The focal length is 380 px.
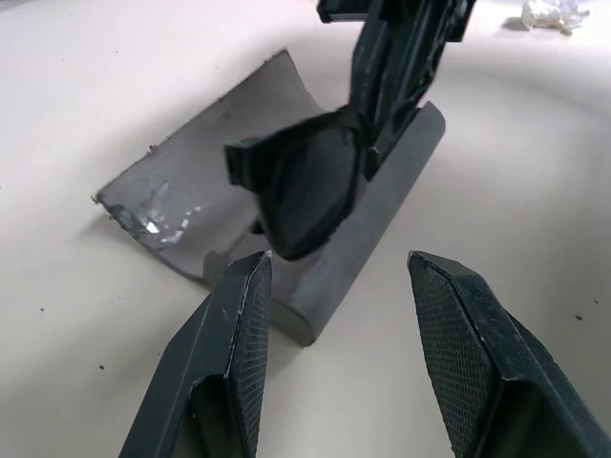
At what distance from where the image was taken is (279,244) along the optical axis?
135 mm

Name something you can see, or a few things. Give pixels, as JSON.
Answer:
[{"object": "crumpled white scrap", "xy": [552, 10]}]

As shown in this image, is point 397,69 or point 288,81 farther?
point 288,81

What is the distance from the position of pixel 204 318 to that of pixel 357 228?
102mm

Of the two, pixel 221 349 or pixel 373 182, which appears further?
pixel 373 182

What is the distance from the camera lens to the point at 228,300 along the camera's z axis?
0.074 metres

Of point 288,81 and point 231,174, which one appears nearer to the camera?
point 231,174

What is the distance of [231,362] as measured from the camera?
62 mm

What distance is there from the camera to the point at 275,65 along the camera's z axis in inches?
9.19

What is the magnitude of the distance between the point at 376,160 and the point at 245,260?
0.091 meters

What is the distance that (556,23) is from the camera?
34.5cm

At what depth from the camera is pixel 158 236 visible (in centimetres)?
19.2

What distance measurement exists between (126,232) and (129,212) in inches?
0.50

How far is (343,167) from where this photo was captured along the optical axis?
0.492 ft

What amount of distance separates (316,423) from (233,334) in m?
0.086

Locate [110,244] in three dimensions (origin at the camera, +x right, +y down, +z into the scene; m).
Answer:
(-0.101, 0.007, 0.191)

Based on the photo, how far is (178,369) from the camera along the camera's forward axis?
62 mm

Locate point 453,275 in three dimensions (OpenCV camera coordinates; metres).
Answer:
(0.032, 0.010, 0.081)
